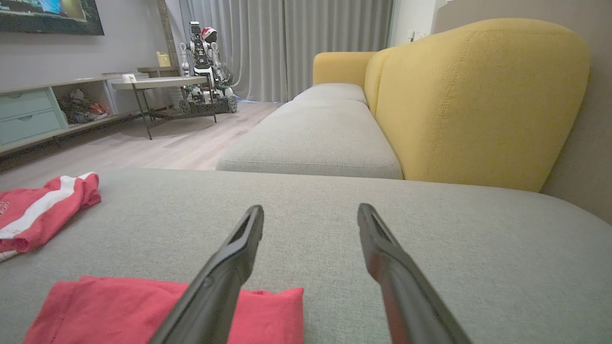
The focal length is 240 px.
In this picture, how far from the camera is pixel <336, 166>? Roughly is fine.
Its depth is about 65 cm.

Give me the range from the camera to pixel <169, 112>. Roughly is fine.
Its depth is about 281 cm.

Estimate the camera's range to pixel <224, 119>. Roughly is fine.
Roughly 266 cm from the viewpoint.

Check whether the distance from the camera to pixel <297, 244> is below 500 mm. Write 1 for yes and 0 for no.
1

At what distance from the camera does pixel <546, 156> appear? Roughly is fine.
Approximately 51 cm.

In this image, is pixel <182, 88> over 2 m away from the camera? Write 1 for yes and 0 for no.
1

